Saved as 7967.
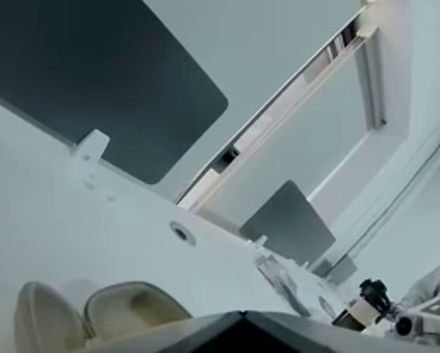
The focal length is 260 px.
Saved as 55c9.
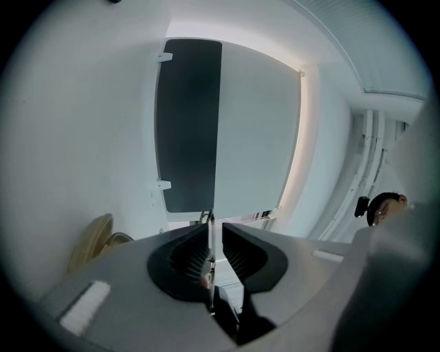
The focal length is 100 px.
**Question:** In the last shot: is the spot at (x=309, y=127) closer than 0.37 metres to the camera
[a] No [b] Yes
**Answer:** a

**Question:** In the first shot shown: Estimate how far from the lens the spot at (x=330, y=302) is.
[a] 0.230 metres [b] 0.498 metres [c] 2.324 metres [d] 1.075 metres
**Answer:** d

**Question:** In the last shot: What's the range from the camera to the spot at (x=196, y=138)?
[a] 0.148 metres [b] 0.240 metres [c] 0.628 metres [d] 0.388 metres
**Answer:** d

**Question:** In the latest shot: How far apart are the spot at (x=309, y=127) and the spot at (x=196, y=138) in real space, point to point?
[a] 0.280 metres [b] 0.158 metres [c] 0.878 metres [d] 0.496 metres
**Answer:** c

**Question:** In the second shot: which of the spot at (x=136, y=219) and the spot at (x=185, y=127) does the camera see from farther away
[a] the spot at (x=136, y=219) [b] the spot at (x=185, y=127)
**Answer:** b

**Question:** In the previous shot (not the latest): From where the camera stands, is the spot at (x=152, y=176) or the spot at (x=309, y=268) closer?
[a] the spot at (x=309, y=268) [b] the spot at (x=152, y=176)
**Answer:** b

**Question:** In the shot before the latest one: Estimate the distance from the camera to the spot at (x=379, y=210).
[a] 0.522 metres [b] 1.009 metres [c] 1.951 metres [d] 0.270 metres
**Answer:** c

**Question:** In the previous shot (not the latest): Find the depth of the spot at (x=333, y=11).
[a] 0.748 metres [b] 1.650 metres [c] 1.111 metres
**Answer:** a

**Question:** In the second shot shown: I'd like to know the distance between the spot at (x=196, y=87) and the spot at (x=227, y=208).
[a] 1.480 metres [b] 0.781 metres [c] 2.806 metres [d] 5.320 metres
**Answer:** b

